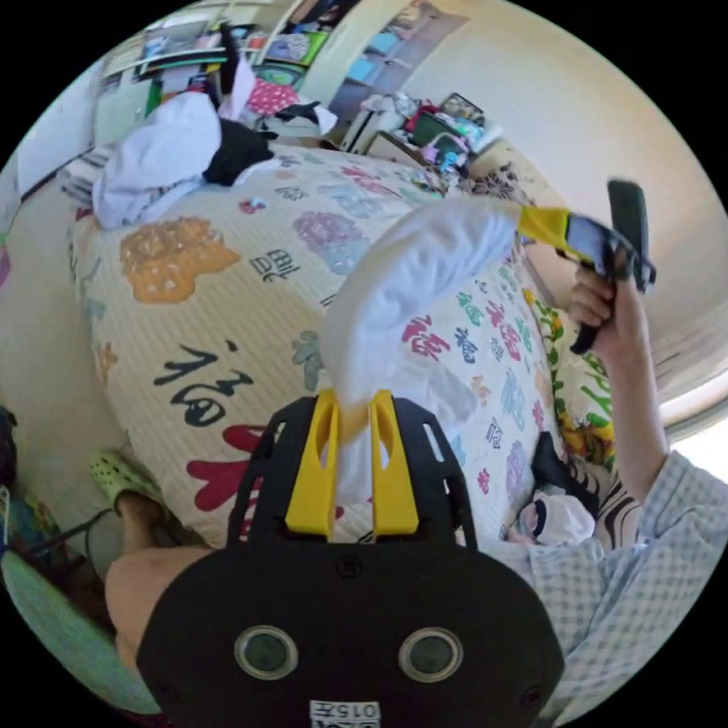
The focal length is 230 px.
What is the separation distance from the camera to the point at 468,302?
24.05 inches

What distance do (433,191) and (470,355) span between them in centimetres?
109.2

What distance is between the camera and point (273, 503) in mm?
60

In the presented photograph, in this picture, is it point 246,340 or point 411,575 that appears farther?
point 246,340

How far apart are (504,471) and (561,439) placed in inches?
25.15

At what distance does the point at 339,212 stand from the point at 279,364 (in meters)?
0.422

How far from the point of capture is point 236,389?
9.57 inches

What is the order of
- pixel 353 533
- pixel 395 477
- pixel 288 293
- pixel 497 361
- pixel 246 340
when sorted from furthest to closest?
pixel 497 361 → pixel 288 293 → pixel 246 340 → pixel 353 533 → pixel 395 477

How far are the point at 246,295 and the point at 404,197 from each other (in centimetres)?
79.1

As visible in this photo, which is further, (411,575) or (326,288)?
(326,288)

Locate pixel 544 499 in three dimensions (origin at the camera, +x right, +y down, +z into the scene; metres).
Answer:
(0.456, 0.323, 0.405)

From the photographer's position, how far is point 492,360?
0.561 meters

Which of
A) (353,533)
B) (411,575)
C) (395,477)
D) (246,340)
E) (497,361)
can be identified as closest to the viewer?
(411,575)

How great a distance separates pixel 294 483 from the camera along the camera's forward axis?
6.8 centimetres

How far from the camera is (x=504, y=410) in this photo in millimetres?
517

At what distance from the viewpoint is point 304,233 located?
0.403 m

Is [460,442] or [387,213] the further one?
[387,213]

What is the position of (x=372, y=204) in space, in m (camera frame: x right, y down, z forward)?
(0.026, -0.465, 0.584)

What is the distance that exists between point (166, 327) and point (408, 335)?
38.0 cm

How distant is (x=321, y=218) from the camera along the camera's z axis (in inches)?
17.65

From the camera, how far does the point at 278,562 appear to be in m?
0.041

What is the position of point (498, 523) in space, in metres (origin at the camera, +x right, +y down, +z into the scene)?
(0.303, 0.345, 0.381)

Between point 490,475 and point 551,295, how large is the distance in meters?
1.925
